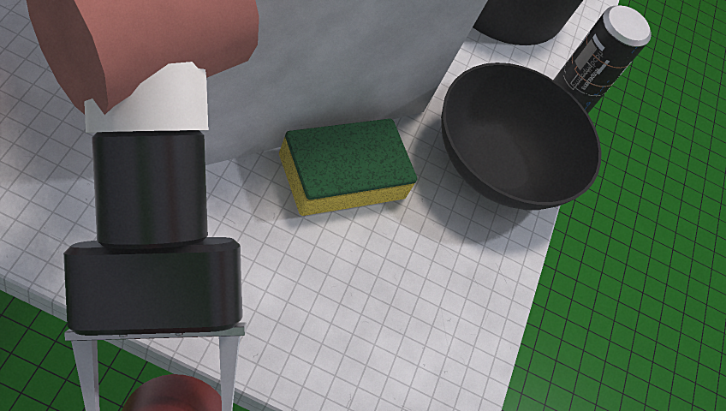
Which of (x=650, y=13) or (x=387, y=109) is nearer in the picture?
(x=387, y=109)

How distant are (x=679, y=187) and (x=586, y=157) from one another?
4.586 feet

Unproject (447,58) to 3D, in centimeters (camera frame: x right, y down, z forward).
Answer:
(8.0, -14.0, 80.5)

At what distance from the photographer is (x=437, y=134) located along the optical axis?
87.2cm

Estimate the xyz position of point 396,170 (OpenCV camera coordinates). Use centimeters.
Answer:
(3.2, -3.2, 78.8)

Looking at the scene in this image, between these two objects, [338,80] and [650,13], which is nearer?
[338,80]

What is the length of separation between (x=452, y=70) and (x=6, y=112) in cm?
45.4

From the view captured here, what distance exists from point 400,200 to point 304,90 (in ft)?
0.497

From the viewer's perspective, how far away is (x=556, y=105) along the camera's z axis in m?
0.884

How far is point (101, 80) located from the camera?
47.2 centimetres

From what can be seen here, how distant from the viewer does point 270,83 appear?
0.705 meters

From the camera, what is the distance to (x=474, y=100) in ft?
2.884

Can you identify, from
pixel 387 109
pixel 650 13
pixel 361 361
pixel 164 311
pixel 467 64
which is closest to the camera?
pixel 164 311

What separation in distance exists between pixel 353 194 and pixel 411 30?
0.155m

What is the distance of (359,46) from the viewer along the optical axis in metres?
0.717

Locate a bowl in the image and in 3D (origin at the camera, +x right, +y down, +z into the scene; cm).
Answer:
(519,137), at (16.5, -7.2, 89.5)

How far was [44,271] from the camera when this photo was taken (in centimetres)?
68.2

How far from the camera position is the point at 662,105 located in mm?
2269
